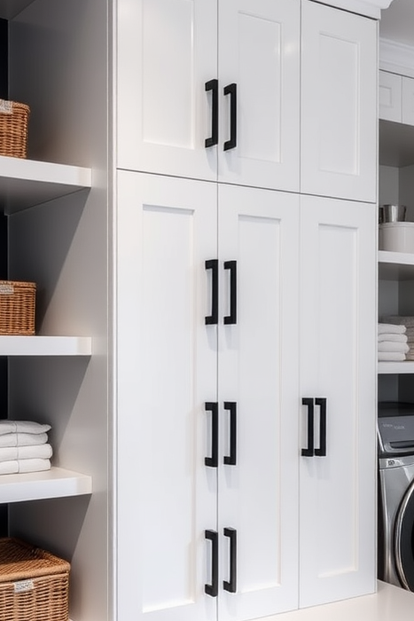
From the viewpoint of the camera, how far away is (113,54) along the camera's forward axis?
6.14 ft

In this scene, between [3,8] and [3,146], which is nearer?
[3,146]

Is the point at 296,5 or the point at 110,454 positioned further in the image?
the point at 296,5

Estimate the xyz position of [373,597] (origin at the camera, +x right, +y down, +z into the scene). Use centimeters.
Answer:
(47, 81, 225)

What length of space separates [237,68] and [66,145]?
46cm

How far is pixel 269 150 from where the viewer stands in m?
2.12

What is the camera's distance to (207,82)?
2.00 metres

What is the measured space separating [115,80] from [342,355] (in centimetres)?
93

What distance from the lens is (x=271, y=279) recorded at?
6.86 ft

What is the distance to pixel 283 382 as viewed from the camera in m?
2.10

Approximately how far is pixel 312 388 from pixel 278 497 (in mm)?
302

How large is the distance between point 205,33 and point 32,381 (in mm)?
972

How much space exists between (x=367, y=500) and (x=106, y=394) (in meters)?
0.89

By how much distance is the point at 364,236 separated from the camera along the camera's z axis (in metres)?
2.30

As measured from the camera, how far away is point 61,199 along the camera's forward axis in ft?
6.70

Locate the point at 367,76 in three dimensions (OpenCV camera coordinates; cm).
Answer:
(43, -63, 234)

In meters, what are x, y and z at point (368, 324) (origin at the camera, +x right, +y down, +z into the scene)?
(0.44, 0.04, 2.30)

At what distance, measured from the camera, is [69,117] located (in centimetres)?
203

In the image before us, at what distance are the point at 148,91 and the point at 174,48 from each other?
0.13m

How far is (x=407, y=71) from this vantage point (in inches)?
111
